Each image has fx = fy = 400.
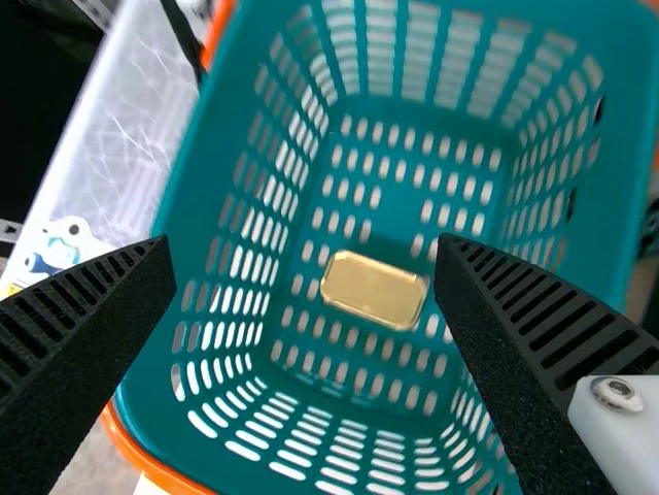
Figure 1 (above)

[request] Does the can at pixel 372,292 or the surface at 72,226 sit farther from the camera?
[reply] The surface at 72,226.
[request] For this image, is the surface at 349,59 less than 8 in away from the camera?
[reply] No.
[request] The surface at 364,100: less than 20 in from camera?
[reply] Yes.
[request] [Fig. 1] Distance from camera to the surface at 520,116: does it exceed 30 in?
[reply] No.
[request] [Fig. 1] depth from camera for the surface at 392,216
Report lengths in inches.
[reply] 17 in.
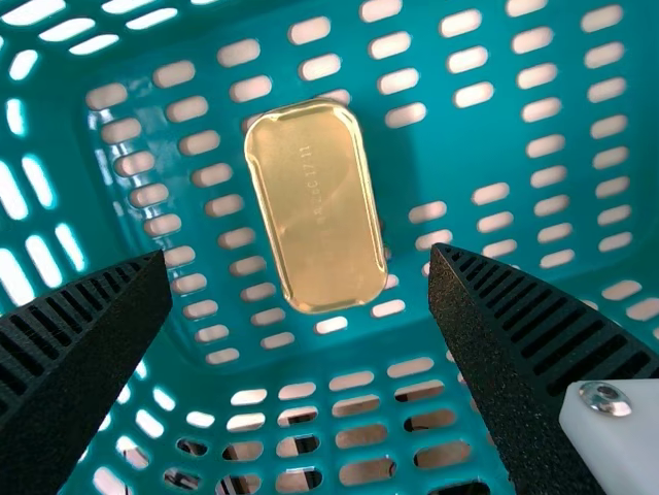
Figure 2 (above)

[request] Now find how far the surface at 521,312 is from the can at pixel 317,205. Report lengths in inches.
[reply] 4 in.
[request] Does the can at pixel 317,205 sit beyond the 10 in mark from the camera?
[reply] No.
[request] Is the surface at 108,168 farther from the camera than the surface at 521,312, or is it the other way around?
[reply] The surface at 108,168.
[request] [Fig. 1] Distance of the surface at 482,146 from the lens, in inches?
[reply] 16 in.
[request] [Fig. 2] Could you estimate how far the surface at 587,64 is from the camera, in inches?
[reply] 8 in.
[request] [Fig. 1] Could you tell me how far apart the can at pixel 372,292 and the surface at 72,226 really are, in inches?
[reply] 17 in.
